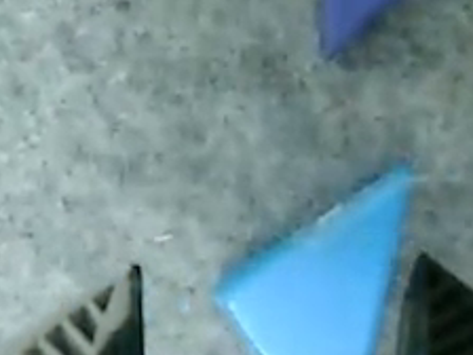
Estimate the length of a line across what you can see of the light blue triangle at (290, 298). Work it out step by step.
Actual span ≈ 2.5 cm
Opposite edges: (220, 282), (380, 319)
Apparent span = √((380 - 220)² + (319 - 282)²) = 164 px
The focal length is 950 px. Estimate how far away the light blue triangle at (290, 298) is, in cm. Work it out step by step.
Distance from the camera = focal length × actual span / apparent span = 950 × 2.5 / 164 = 14.5 cm
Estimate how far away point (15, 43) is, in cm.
14.1
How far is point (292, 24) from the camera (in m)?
0.14
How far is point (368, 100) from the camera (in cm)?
14.3
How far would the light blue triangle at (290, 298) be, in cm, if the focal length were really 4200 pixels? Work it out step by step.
Distance from the camera = focal length × actual span / apparent span = 4200 × 2.5 / 164 = 64.0 cm
